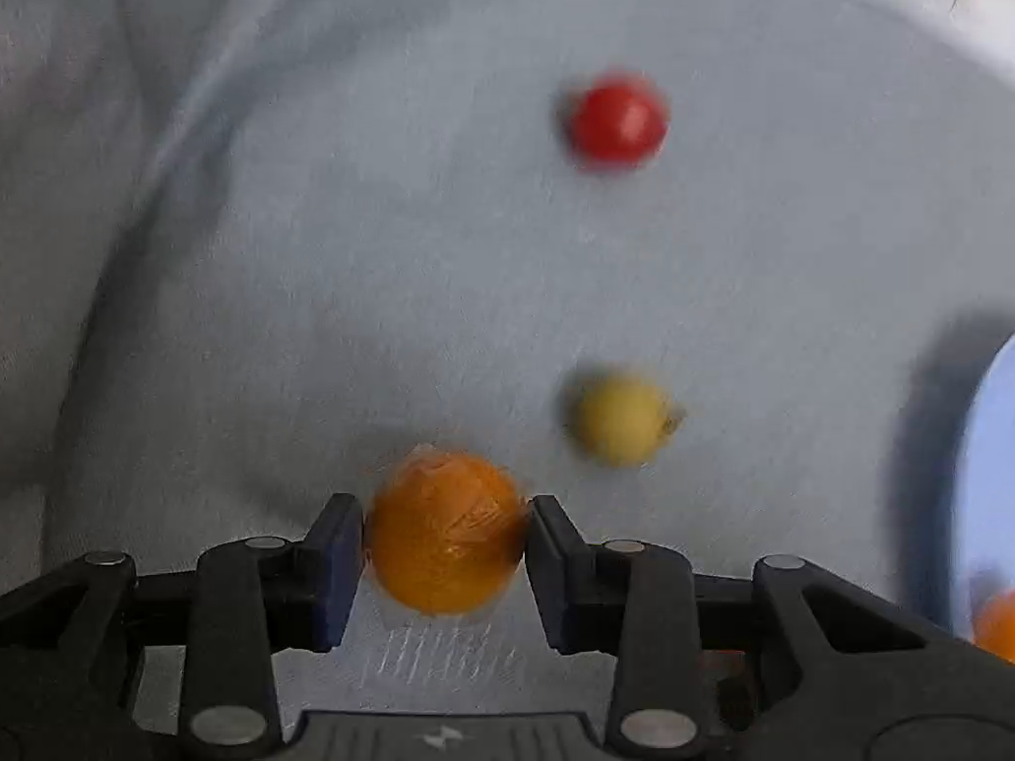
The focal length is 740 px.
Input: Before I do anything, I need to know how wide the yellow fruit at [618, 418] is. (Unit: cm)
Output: About 2.8 centimetres.
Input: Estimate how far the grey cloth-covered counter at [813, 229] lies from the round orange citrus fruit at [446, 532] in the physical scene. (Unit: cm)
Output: About 20.1 centimetres.
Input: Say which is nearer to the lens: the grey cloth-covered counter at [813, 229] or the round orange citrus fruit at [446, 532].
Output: The round orange citrus fruit.
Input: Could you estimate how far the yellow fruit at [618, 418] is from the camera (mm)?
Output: About 200 millimetres.
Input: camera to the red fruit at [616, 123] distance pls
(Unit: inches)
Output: About 9.0 inches.
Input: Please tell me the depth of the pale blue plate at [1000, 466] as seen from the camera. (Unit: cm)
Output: About 24.0 centimetres.
